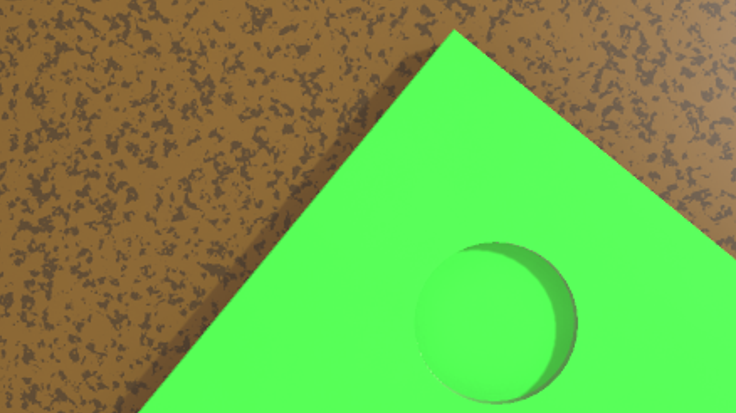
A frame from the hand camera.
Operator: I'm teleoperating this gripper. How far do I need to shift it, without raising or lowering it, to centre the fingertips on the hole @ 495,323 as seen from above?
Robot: 0.04 metres.
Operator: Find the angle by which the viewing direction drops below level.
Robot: 86 degrees.
